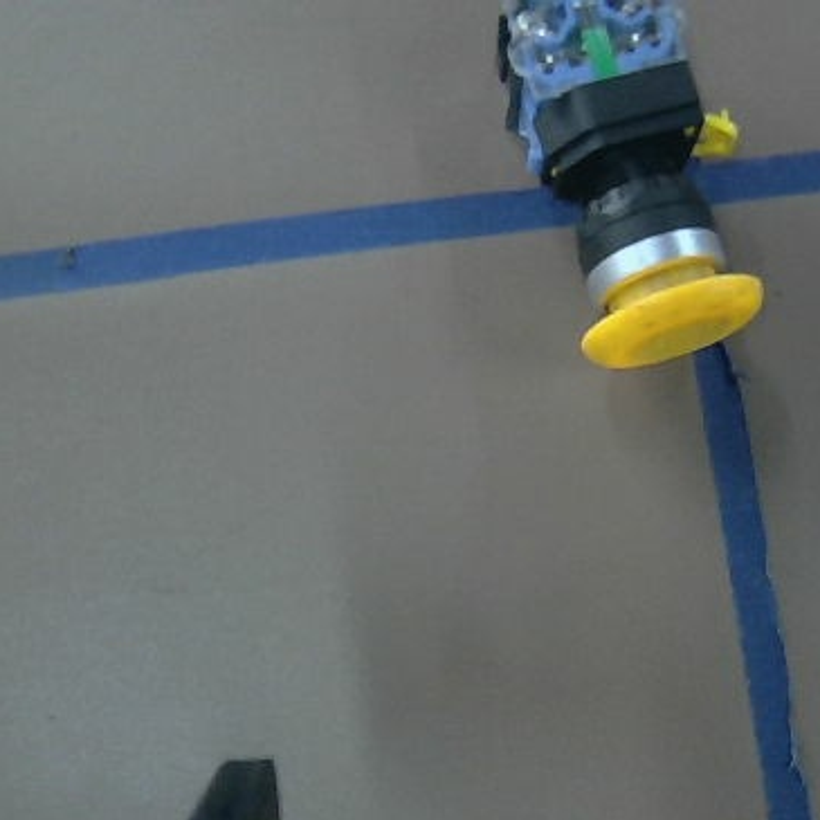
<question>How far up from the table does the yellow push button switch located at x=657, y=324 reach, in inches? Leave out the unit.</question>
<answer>1.4</answer>
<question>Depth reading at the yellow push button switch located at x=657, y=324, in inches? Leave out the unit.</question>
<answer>8.2</answer>
